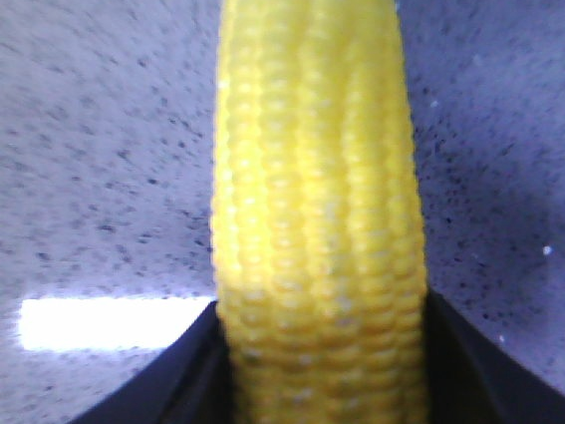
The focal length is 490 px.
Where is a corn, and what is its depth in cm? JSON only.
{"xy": [317, 221], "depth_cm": 9.0}
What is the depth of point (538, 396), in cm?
7.1
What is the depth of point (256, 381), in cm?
7.9
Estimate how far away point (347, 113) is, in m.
0.093
